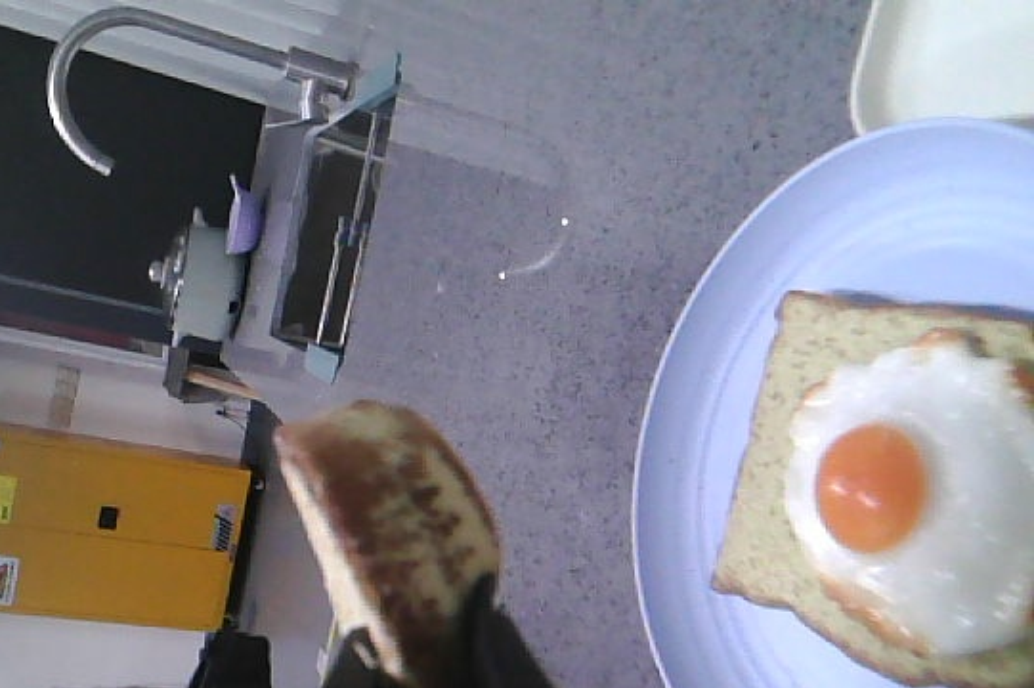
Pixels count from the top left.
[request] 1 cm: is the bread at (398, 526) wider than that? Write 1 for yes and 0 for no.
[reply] 1
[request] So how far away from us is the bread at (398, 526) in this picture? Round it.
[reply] about 11 cm
